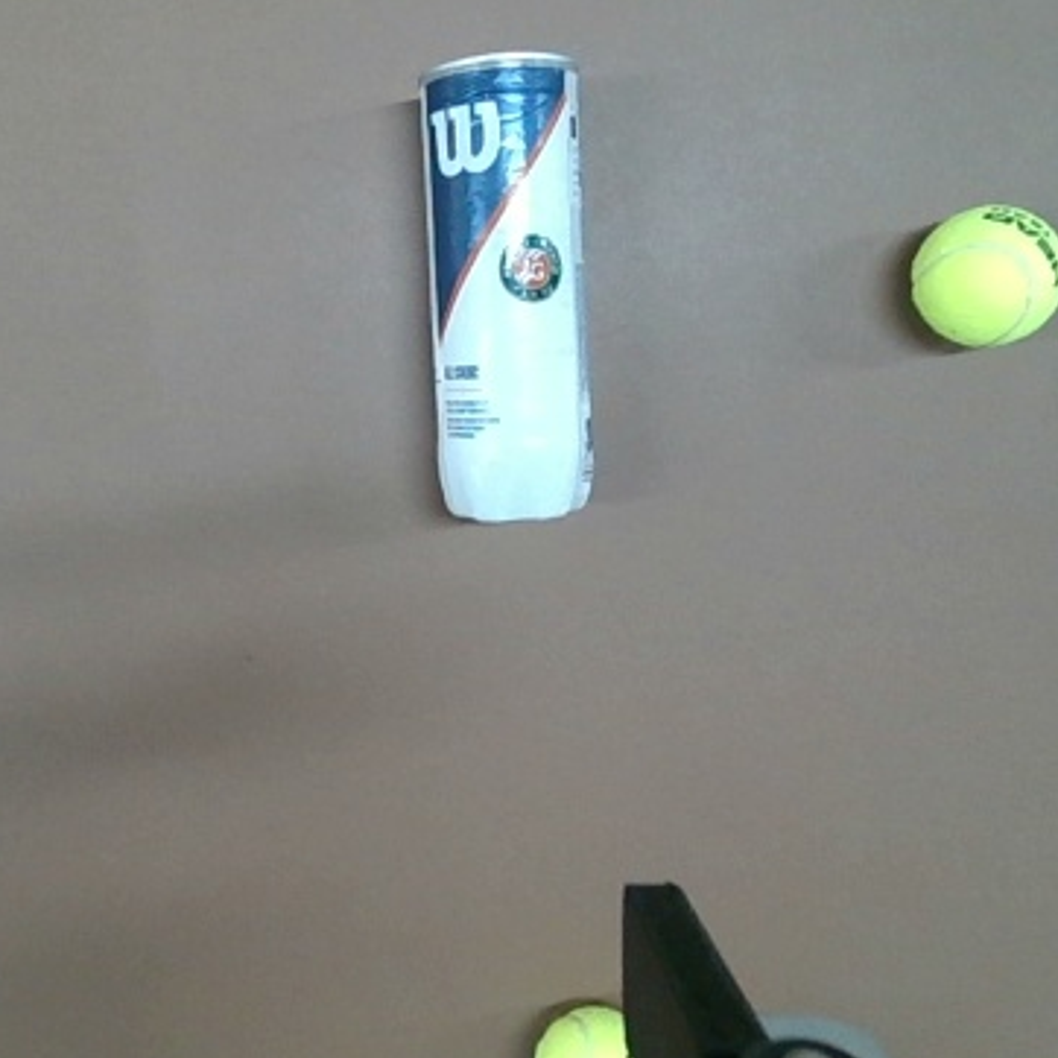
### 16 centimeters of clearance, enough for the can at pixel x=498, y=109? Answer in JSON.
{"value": true}

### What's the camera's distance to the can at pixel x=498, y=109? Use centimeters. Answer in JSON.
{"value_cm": 50.8}

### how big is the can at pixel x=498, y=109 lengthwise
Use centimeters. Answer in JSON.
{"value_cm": 21.1}

